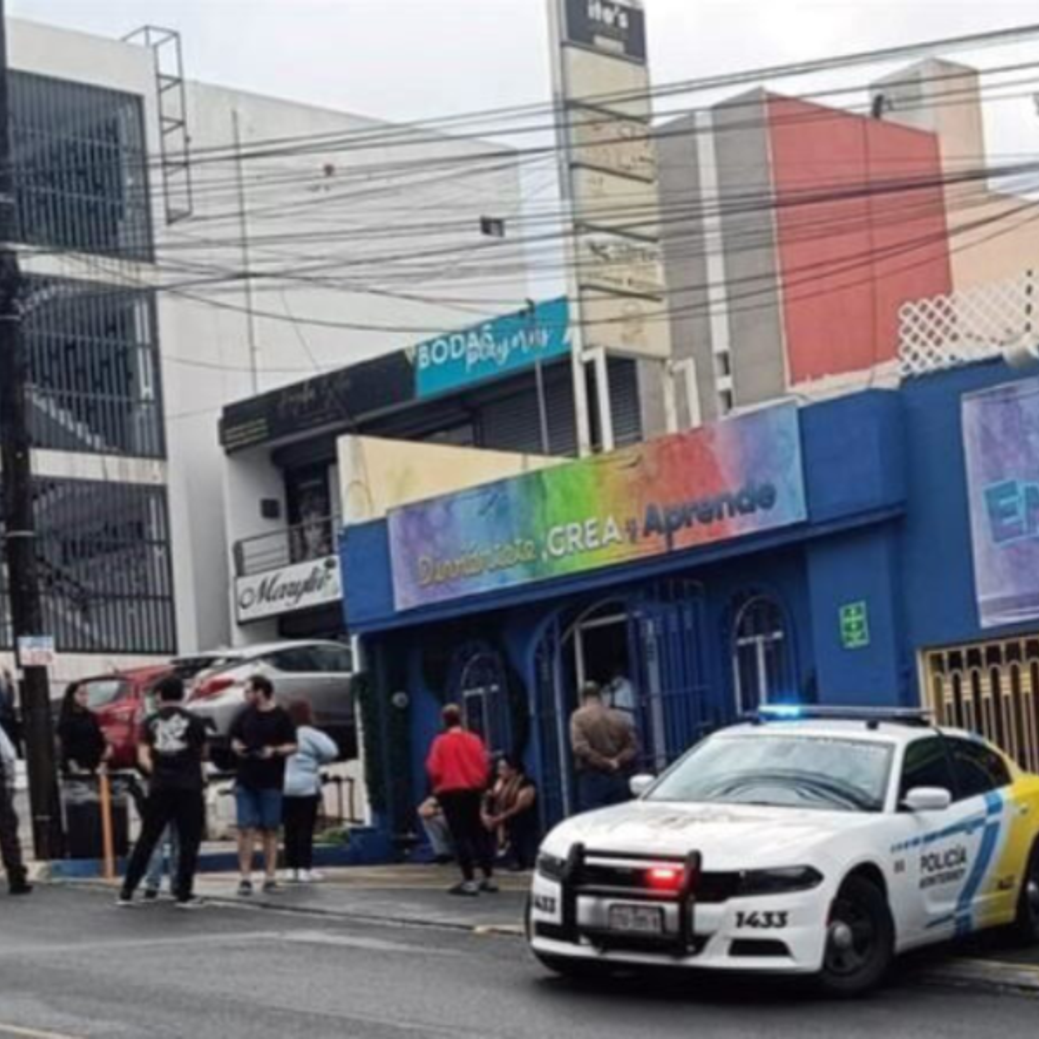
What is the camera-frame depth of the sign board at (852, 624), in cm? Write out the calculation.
Edge pixels: (851, 601), (855, 649)
Real size across the line of sight: about 36.8 cm
Apparent size = sqrt((855 - 851)^2 + (649 - 601)^2) = 48 px
Focal length: about 2310 px
Depth = focal length * real size / apparent size = 2310 * 36.8 / 48 = 1771.0 cm
